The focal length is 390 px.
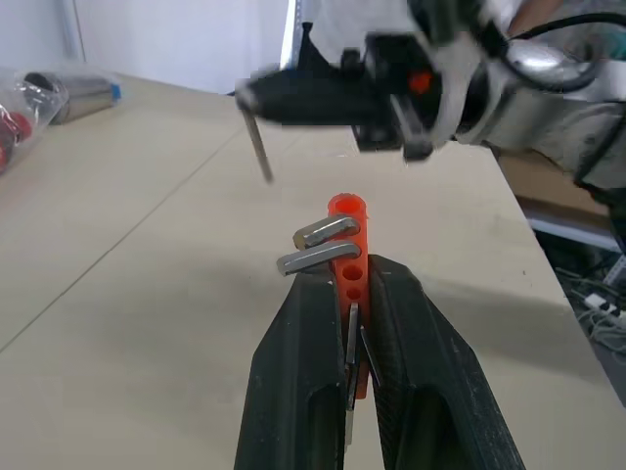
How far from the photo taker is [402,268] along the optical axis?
0.084 metres

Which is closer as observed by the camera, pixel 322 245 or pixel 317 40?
pixel 322 245

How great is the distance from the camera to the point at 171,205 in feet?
1.225

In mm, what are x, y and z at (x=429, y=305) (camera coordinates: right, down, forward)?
(22, 13, 73)

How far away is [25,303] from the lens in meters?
0.253

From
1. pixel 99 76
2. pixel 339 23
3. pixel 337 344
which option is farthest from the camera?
pixel 339 23

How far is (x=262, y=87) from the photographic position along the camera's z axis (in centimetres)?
18.8

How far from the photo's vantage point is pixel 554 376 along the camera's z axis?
0.267 m

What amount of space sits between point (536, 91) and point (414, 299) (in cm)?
20.7

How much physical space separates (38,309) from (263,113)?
0.200 metres

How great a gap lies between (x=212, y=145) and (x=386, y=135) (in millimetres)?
346

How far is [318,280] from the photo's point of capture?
0.256 feet

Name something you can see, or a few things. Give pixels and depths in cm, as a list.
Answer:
- holder [348, 242]: 8.7 cm

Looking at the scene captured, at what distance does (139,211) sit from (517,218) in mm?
423

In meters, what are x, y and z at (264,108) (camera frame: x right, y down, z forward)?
(-0.024, -0.063, 0.187)

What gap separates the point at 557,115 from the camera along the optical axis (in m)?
0.231

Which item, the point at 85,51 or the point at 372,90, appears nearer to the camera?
the point at 372,90

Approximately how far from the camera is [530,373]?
10.45 inches
